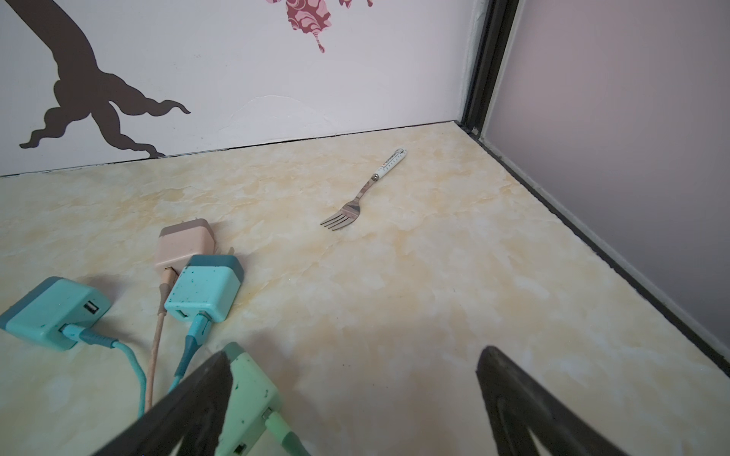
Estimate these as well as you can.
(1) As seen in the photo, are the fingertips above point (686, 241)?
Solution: no
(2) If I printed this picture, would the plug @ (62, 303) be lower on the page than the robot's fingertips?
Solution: no
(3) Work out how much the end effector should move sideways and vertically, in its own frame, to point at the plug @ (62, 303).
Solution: left 0.217 m; down 0.053 m
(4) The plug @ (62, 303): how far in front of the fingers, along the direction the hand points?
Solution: 0.084 m
